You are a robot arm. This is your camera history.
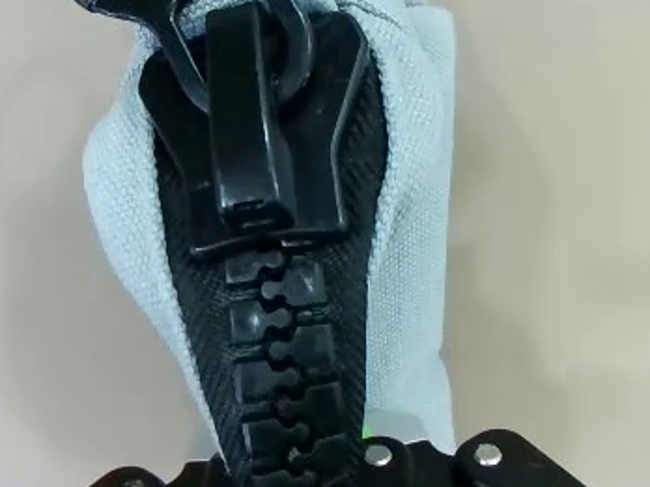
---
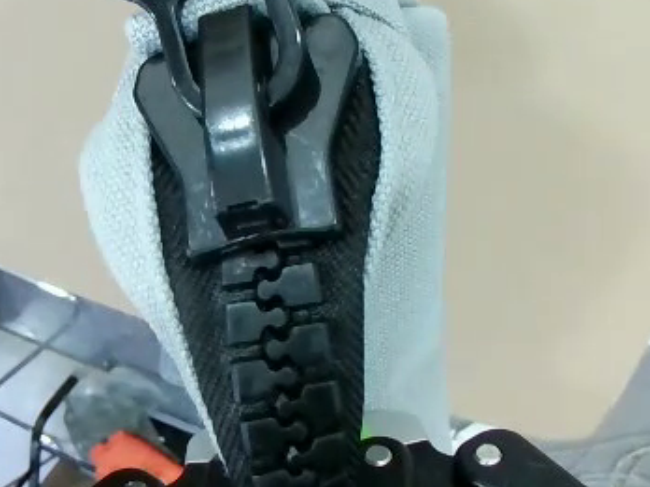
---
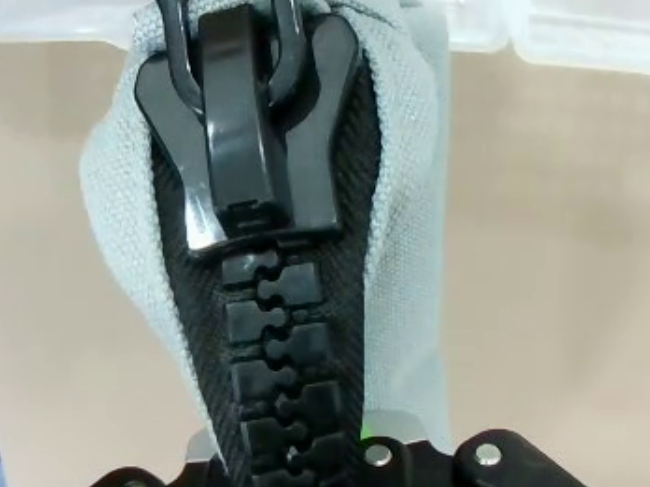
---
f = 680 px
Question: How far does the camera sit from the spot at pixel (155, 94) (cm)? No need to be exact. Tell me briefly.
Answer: Close to 10 cm.

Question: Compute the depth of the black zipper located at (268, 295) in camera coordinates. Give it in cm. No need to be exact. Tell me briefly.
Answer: Approximately 9 cm.

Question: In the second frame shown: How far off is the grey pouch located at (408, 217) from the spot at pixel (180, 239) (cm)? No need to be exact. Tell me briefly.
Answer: roughly 4 cm

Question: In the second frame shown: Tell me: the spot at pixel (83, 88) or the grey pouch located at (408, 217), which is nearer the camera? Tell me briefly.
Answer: The grey pouch located at (408, 217) sits closer.

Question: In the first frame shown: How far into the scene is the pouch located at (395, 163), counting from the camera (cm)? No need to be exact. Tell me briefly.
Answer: Roughly 10 cm.

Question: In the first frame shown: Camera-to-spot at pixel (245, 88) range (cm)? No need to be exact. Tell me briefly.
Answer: Estimated at 9 cm.

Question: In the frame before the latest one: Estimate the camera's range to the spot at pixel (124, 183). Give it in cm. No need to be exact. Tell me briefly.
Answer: About 10 cm from the camera.

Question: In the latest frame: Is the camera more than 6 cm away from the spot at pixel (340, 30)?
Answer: Yes.

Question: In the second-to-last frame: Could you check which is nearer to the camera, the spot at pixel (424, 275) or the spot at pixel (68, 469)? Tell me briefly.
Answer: That would be the spot at pixel (424, 275).

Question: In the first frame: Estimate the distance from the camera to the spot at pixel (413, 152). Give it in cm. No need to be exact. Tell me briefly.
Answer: Around 11 cm.

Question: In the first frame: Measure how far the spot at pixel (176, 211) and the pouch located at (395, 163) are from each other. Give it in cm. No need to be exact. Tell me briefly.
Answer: approx 3 cm

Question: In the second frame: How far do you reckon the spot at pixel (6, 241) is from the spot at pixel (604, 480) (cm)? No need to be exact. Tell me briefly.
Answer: They're about 159 cm apart.

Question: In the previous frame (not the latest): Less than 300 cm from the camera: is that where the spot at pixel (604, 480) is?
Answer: Yes.

